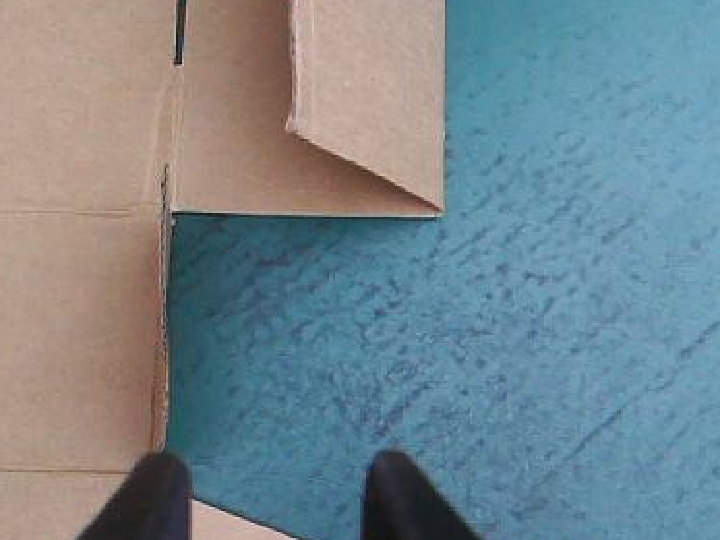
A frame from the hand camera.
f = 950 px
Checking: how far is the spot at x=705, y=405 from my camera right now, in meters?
0.352 meters.
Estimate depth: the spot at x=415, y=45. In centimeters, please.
34.4 centimeters.
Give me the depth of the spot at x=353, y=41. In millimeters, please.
307 millimeters.
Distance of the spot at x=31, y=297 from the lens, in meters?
0.348 meters.
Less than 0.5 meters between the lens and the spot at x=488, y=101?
Yep.
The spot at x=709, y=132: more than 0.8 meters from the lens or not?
Nope.
